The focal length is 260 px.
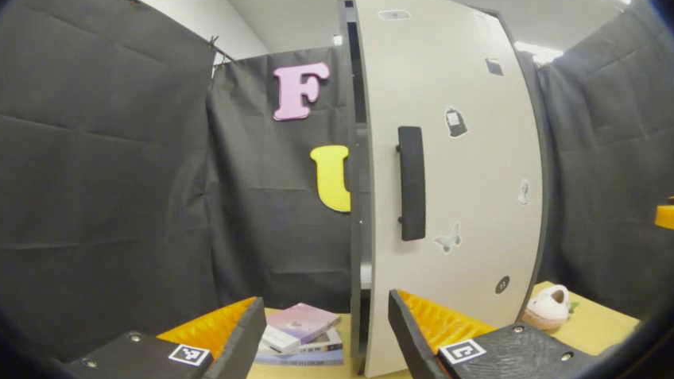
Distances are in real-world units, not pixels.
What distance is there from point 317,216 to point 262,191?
0.916 ft

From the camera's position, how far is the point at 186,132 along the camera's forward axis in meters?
1.004

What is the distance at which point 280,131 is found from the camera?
1.166 meters

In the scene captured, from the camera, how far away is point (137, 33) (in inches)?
24.11

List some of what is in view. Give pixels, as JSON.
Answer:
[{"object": "small pink plush slipper", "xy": [548, 307]}]

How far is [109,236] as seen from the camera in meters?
0.578

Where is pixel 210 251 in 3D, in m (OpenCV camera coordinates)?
(-0.585, 0.347, 1.058)

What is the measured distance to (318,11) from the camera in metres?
2.250

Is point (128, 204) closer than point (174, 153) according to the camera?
Yes

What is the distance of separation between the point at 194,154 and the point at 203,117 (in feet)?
0.808

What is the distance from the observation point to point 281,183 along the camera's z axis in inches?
43.59

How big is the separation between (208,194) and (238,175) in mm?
181

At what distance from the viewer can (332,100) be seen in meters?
1.173

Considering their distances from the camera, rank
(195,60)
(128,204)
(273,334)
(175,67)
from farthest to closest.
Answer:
1. (195,60)
2. (175,67)
3. (128,204)
4. (273,334)

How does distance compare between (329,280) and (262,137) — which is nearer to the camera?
(329,280)

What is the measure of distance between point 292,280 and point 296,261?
0.104 meters

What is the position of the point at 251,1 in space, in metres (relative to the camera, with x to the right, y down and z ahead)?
(-0.916, -2.332, 1.938)

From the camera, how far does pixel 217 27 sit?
172.3cm
